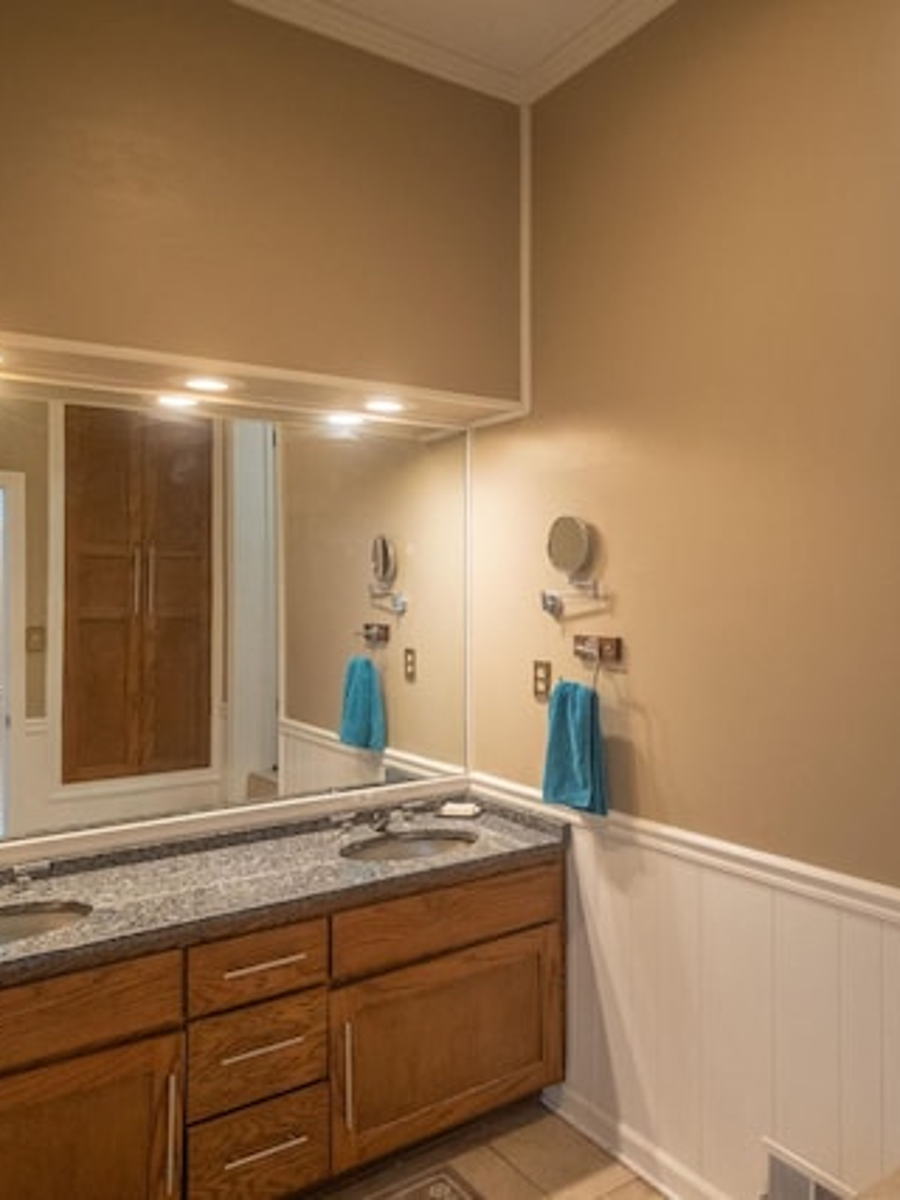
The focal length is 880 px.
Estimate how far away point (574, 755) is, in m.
2.346
